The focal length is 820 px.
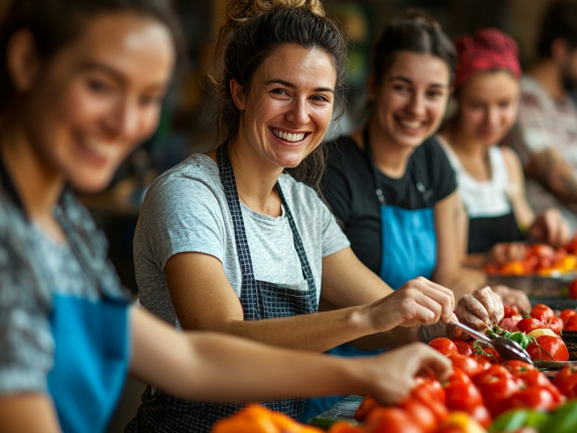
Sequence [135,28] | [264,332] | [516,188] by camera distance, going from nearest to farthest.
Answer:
1. [135,28]
2. [264,332]
3. [516,188]

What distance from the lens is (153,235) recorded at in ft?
7.36

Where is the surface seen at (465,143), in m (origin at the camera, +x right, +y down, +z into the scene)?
(0.92, -0.38, 4.22)

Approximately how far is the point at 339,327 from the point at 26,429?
929 millimetres

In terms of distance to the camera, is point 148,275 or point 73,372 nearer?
point 73,372

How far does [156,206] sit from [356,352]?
1.20m

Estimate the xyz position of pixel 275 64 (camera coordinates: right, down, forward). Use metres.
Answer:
(-0.04, -0.45, 2.43)

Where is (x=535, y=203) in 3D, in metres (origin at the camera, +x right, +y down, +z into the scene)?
(1.63, -0.08, 5.31)

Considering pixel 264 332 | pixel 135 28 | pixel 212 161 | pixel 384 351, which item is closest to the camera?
pixel 135 28

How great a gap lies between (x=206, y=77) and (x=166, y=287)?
33.2 inches

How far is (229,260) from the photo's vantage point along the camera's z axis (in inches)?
92.5

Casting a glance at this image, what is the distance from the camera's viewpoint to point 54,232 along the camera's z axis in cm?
153

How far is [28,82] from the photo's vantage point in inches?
56.3

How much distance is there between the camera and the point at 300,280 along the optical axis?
8.36ft

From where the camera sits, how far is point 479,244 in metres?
4.33

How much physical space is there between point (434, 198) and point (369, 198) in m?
0.41

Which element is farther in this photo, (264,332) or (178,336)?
(264,332)

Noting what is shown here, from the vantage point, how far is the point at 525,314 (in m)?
2.61

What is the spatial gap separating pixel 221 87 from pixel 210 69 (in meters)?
0.13

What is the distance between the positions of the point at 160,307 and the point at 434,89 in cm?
155

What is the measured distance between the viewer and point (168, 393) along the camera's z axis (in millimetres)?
2309

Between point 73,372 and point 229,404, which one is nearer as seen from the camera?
point 73,372

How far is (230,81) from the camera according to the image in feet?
8.44
